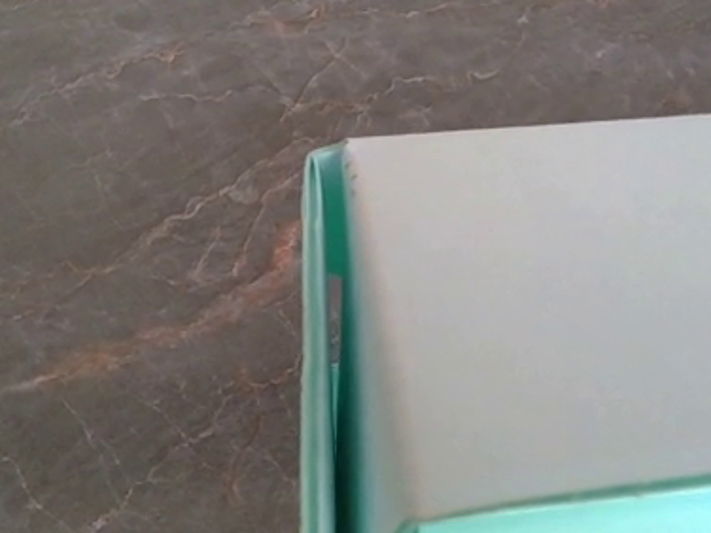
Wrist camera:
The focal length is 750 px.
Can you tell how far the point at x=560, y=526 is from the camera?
I'd say 14.5cm.
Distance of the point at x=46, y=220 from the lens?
Depth: 25.3cm.
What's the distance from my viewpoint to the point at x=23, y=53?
About 28.6cm.
